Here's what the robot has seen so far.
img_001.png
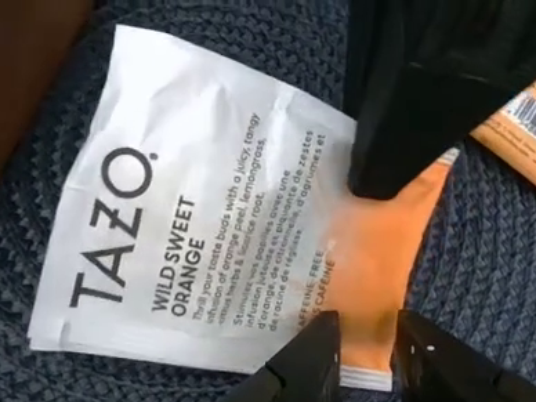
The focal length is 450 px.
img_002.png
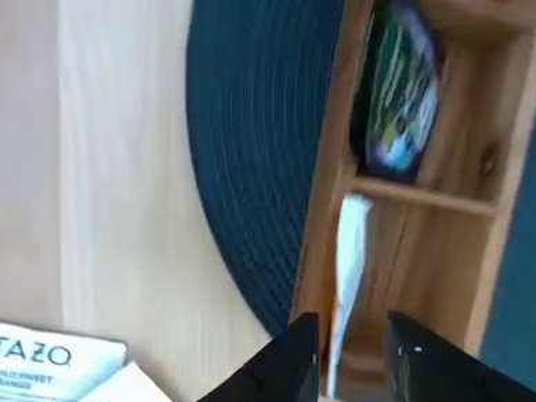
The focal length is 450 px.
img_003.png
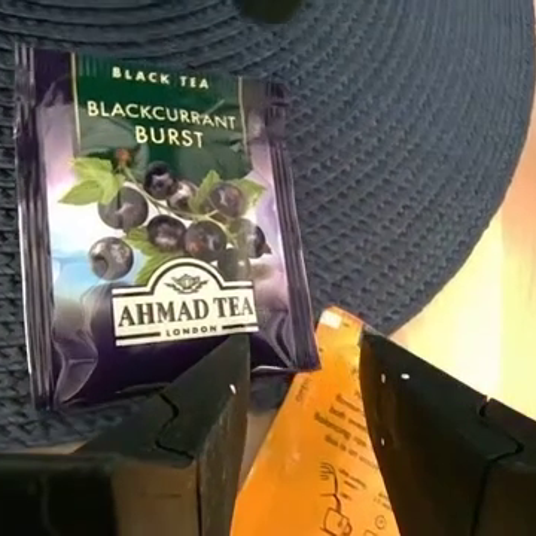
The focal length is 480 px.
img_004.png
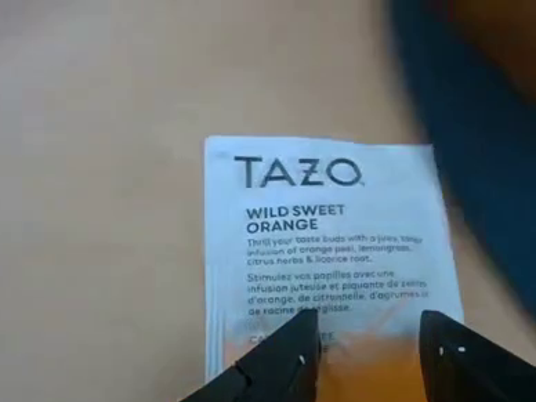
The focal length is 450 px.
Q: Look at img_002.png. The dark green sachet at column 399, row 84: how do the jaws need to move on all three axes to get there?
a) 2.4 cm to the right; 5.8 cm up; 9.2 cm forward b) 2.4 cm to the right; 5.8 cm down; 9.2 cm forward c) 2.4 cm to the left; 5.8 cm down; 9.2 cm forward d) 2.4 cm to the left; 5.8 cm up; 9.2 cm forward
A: a)
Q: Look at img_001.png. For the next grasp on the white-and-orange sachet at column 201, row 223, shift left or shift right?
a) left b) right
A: a)
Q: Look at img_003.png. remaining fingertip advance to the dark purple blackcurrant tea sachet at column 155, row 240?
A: 0.9 cm
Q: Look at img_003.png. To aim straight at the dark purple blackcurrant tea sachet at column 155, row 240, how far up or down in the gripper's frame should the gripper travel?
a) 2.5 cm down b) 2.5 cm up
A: b)
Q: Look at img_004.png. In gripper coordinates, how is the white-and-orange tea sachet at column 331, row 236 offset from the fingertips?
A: 0.5 cm to the left; 1.7 cm up; 2.3 cm forward
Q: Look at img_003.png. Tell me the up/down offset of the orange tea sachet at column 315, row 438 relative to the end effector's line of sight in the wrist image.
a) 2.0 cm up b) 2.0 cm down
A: b)
